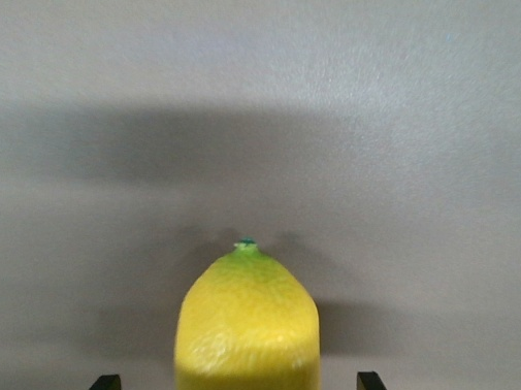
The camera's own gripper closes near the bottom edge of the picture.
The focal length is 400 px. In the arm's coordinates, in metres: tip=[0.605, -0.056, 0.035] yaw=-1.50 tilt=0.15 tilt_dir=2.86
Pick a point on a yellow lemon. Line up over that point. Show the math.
Yellow lemon: pixel (247, 355)
Spot straight below the gripper: (240, 378)
Offset right in the picture ≈ 0.006 m
Offset up in the picture ≈ 0.028 m
Picture right, in the arm's axes = (cos(yaw), sin(yaw)) = (cos(-1.50), sin(-1.50)) = (0.071, -0.997)
Picture up, in the arm's axes = (-sin(yaw), cos(yaw)) = (0.997, 0.071)
Move = offset right × picture right + offset up × picture up = 0.006 × (0.071, -0.997) + 0.028 × (0.997, 0.071) = (0.028, -0.004) m
Goal = tip + move = (0.605, -0.056) + (0.028, -0.004) = (0.633, -0.060) m
Distance to move = √(0.028² + (-0.004)²) = 0.028 m
Lined up already (within 0.02 m)? 0.028 ≥ 0.02, so no
